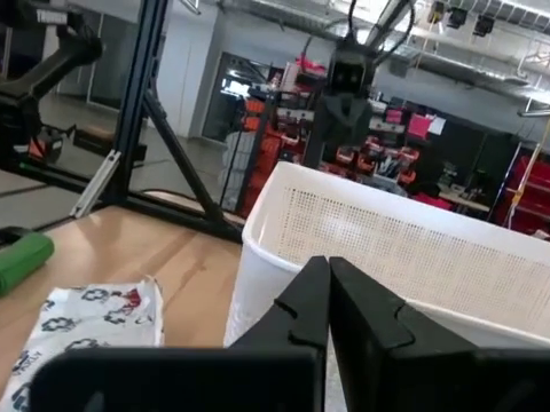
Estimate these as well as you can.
Estimate the distance from the camera to the spot at pixel x=450, y=323. Give it in centimeters. Round it.
About 12 cm

Camera-wise, the spot at pixel x=57, y=324 or the spot at pixel x=331, y=302, which is closer?
The spot at pixel x=331, y=302

From this vantage point, how far off is the spot at pixel x=248, y=292 (centimeters)? Round it.
About 13 cm

Tell me the distance between the camera and the spot at pixel x=408, y=288. Give it in centimeters. Round it.
About 38 cm

